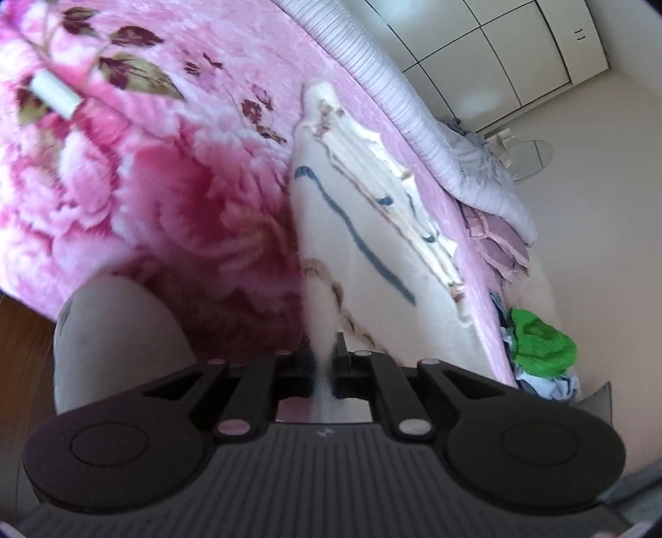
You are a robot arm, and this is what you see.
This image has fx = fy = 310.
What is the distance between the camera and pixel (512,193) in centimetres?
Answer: 124 cm
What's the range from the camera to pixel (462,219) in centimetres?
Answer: 123 cm
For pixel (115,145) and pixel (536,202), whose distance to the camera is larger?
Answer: Pixel (536,202)
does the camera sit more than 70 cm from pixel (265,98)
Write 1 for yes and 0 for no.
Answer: 0
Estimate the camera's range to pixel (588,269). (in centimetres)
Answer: 128 cm
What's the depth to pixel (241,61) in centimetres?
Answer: 32 cm
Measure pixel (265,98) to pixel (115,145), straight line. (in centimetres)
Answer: 22 cm
